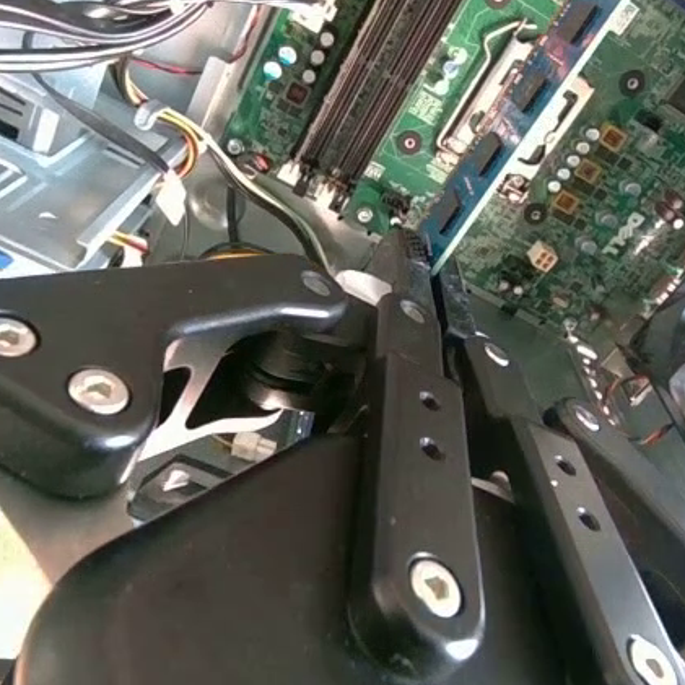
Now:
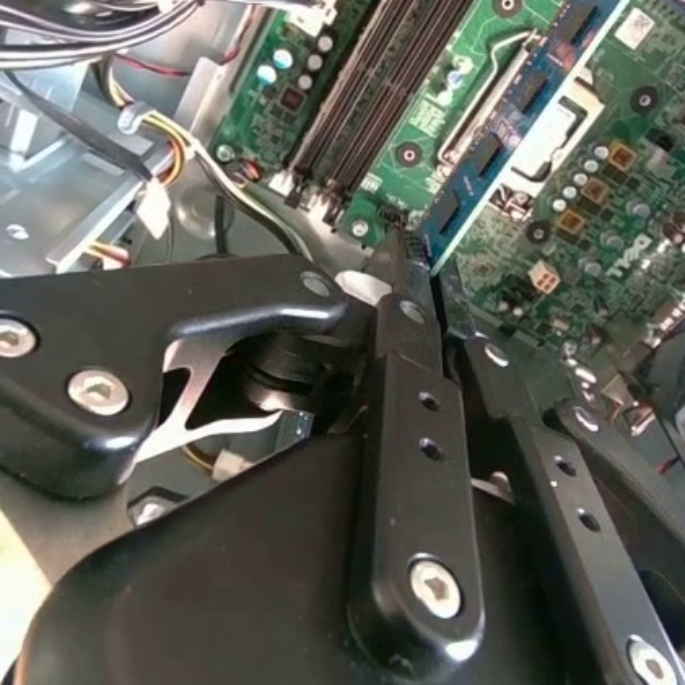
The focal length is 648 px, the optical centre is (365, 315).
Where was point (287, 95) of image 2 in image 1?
[292, 89]
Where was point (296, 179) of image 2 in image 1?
[303, 169]
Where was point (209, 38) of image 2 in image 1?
[217, 38]
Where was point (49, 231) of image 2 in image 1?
[75, 220]
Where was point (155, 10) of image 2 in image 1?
[168, 12]
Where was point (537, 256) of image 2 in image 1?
[535, 236]
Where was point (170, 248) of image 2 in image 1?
[185, 238]
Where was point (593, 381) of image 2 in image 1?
[593, 357]
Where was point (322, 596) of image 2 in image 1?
on the gripper
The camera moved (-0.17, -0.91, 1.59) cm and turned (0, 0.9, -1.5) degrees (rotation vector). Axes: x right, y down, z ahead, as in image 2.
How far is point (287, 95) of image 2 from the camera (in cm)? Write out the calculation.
Match in image 1: (292, 89)
Lens distortion: small
With the camera's turn undone = (292, 89) rotated by (0, -0.9, 1.5) degrees = (288, 87)
Shift in y = 87 - 95 = -8 px, too small to triangulate
Depth ≈ 27.7 cm
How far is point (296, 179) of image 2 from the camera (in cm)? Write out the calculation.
Match in image 1: (303, 169)
Lens distortion: small
With the camera's turn undone = (303, 169) rotated by (0, -0.9, 1.5) degrees = (297, 167)
Shift in y = 167 - 179 = -12 px
Pixels from centre = 167 - 315 = -148 px
Depth = (focal length * move down - pixels from centre * move ahead) / shift = (648 * (-0.91) - (-148) * 1.59) / (-12) = (-589.68 - (-235.32)) / (-12) = -354.36 / (-12) = 29.5 cm
